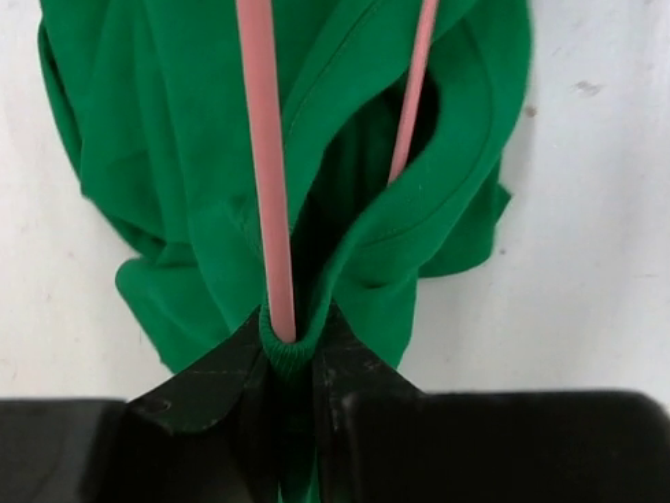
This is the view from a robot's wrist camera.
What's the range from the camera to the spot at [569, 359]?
29.0 centimetres

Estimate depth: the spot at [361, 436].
3.3 centimetres

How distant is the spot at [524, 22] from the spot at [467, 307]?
15.7 centimetres

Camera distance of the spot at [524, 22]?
17.5 centimetres

